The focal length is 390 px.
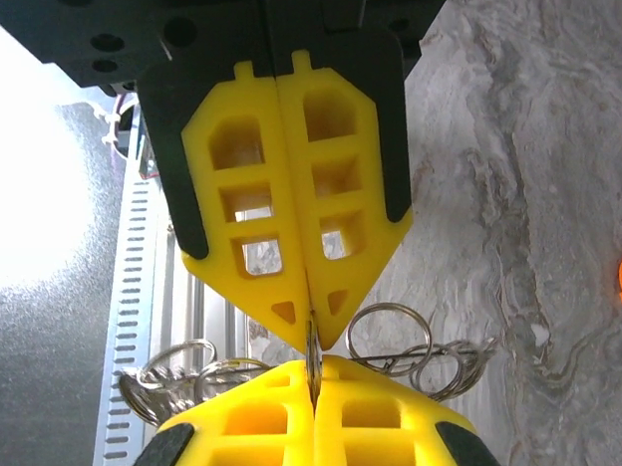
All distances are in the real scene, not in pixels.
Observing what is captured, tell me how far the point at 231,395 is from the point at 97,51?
0.258ft

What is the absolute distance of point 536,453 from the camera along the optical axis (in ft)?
1.139

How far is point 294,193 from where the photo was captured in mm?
81

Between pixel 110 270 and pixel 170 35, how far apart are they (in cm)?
36.5

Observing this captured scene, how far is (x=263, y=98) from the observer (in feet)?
0.250

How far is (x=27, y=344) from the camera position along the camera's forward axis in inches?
13.89

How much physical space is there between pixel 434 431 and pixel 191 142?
67 millimetres

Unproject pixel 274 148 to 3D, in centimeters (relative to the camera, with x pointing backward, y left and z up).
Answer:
(-7.8, 0.7, 1.7)

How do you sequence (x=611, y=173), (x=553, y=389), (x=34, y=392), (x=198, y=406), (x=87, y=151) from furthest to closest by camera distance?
(x=611, y=173)
(x=87, y=151)
(x=553, y=389)
(x=34, y=392)
(x=198, y=406)

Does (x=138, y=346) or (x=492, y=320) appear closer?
(x=138, y=346)

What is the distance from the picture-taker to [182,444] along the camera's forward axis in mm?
59

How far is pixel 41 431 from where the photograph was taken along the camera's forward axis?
0.326 meters

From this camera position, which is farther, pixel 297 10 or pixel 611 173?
pixel 611 173

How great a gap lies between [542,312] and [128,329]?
1.357 feet

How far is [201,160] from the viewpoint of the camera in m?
0.077

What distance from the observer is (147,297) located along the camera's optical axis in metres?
0.378

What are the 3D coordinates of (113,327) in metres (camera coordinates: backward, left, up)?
(-0.365, 0.187, -0.089)

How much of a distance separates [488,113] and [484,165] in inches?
3.30

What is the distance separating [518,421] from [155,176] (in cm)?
43.9

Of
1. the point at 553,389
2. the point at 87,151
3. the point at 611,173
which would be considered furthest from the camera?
the point at 611,173

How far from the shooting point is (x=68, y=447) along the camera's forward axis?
0.323 metres

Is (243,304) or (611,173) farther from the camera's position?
(611,173)

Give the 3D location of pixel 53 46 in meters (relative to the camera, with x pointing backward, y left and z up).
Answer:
(-0.080, 0.054, 0.039)
